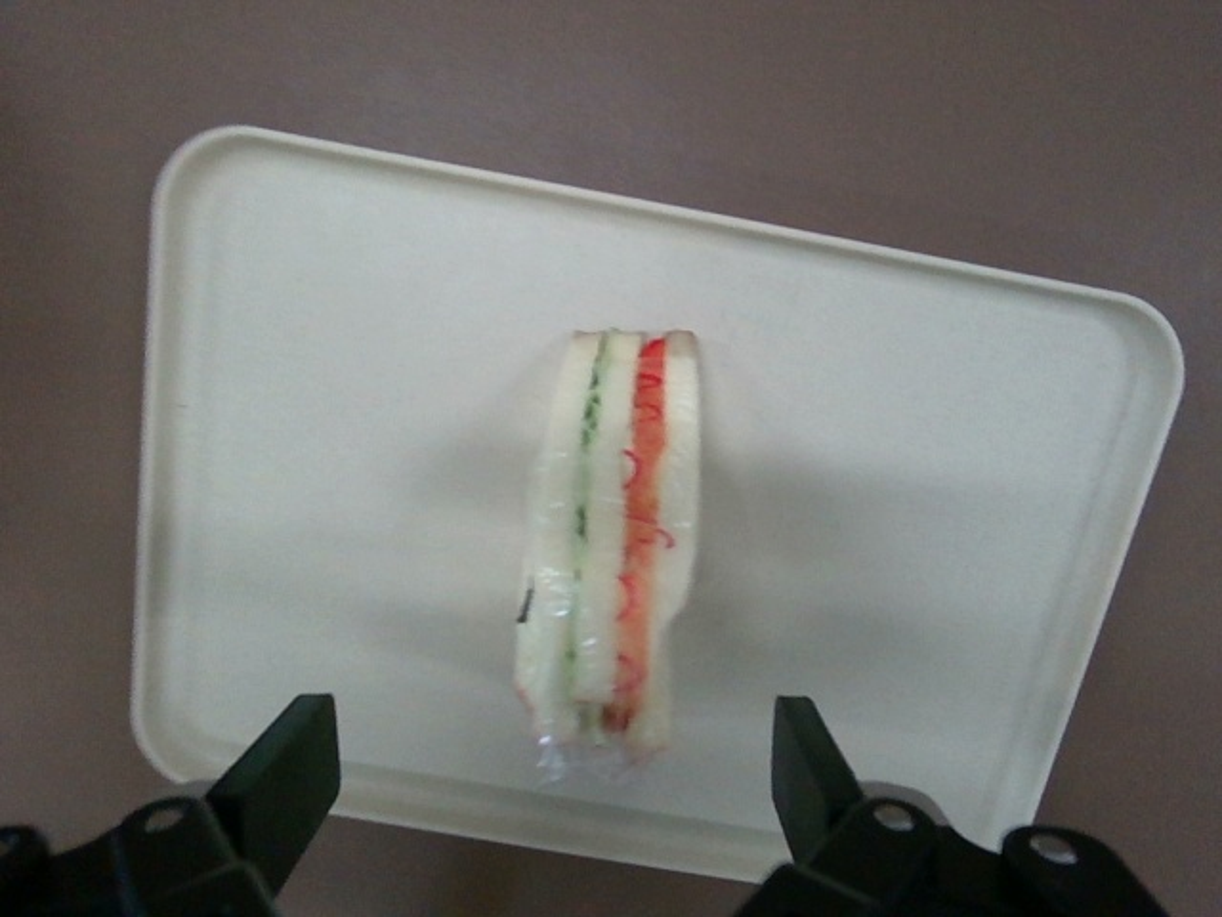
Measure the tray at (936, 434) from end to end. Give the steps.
Real size ≈ 38.9 cm
Opposite edges: (143, 441), (1100, 622)
Size in pixels = √((1100 - 143)² + (622 - 441)²) = 974 px
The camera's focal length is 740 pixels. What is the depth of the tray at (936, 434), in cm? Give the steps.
Depth = focal length · real size / size in pixels = 740 · 38.9 / 974 = 29.6 cm
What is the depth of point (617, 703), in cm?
22.4
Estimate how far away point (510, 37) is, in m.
0.260
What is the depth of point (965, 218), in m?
0.270
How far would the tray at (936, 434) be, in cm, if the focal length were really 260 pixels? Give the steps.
Depth = focal length · real size / size in pixels = 260 · 38.9 / 974 = 10.4 cm
